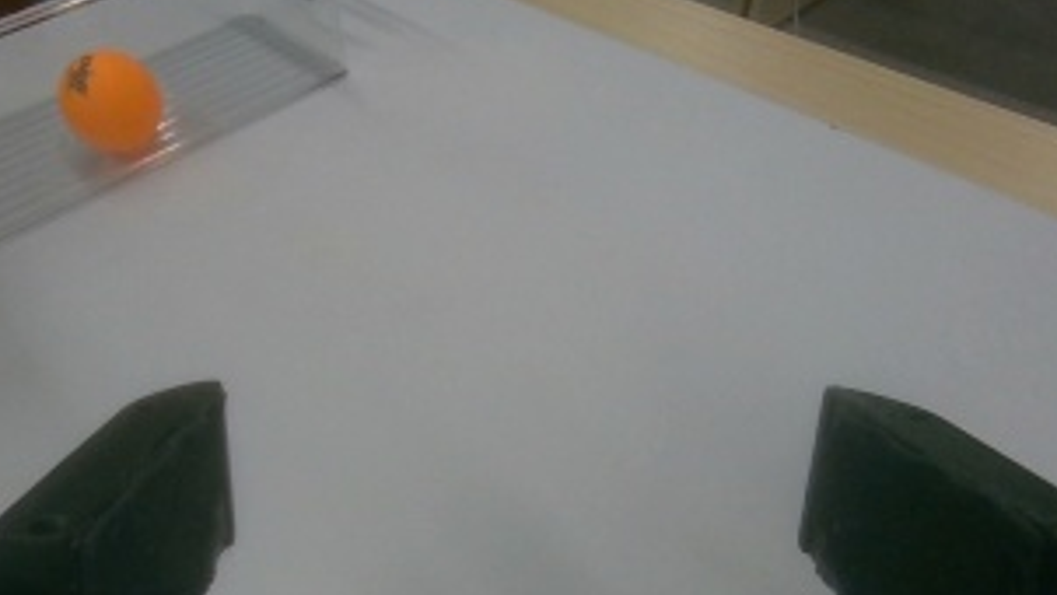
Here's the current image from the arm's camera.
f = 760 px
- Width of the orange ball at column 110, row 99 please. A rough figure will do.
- 0.04 metres.
